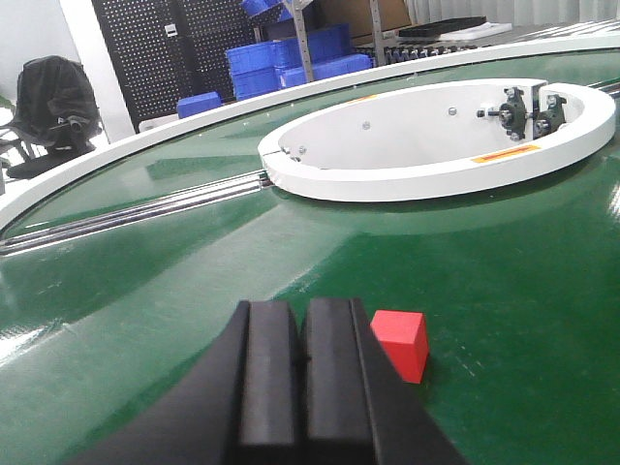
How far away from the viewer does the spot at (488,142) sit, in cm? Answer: 106.3 cm.
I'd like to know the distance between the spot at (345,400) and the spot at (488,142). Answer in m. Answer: 1.079 m.
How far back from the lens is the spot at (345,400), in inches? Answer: 3.3 in.
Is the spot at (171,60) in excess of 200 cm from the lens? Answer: Yes.
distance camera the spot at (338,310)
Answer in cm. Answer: 10.8 cm.
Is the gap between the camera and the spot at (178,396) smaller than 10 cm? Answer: Yes.
